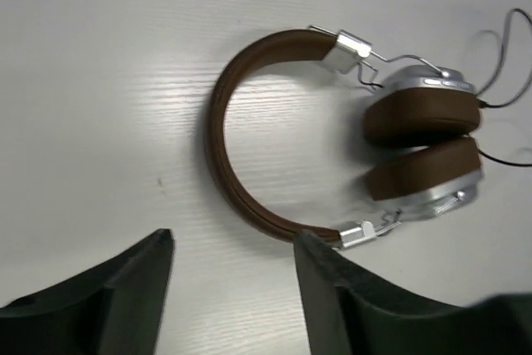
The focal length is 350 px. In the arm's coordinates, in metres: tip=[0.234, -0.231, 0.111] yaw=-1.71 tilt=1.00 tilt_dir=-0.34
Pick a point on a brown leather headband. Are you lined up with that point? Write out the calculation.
Brown leather headband: pixel (292, 45)
Where the gripper would land if lowered vertically: (193, 231)
Offset right in the image ≈ 0.063 m
Offset up in the image ≈ 0.129 m
Image right, in the arm's axes = (cos(yaw), sin(yaw)) = (cos(-1.71), sin(-1.71)) = (-0.139, -0.990)
Image up, in the arm's axes = (-sin(yaw), cos(yaw)) = (0.990, -0.139)
Move = offset right × image right + offset up × image up = 0.063 × (-0.139, -0.990) + 0.129 × (0.990, -0.139) = (0.119, -0.080) m
New position = tip + move = (0.234, -0.231) + (0.119, -0.080) = (0.353, -0.311) m
Length of the move = √(0.119² + (-0.080)²) = 0.143 m
Lined up (within 0.02 m)? 0.143 ≥ 0.02, so no
